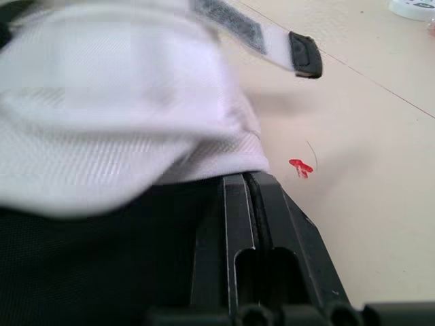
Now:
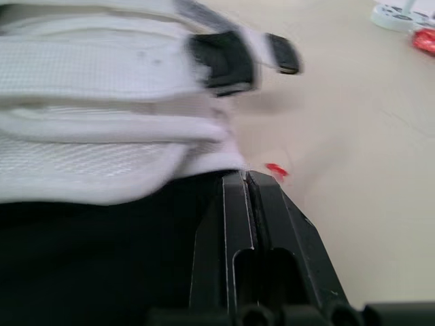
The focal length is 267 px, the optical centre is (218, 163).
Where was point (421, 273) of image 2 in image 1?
out of view
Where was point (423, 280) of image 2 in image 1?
out of view
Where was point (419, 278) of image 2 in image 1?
out of view
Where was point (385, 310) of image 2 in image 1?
on the gripper
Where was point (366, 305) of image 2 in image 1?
on the gripper
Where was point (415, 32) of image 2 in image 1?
out of view
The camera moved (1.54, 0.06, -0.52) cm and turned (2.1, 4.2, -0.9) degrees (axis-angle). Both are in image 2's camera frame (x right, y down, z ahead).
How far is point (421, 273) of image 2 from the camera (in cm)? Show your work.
Same point in image 1: out of view, so can't triangulate
Depth by eye ≈ 10.7 cm
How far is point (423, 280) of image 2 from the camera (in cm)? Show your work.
Same point in image 1: out of view, so can't triangulate
Depth by eye ≈ 10.5 cm
